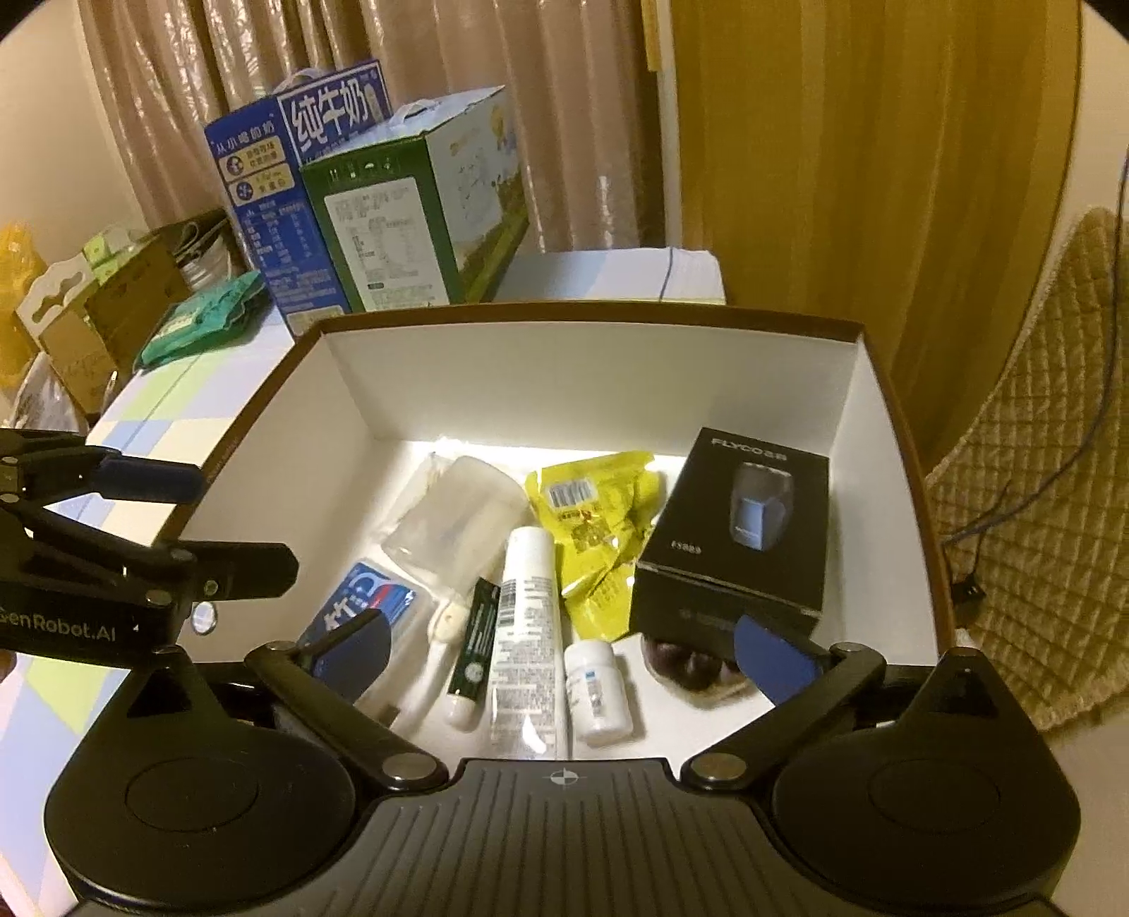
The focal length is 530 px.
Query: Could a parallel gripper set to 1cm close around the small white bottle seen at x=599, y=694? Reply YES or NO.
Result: NO
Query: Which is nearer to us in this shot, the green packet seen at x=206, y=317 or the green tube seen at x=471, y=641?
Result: green tube
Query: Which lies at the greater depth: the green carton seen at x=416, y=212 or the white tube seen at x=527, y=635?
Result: green carton
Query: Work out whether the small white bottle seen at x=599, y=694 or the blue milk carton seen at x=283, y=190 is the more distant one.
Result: blue milk carton
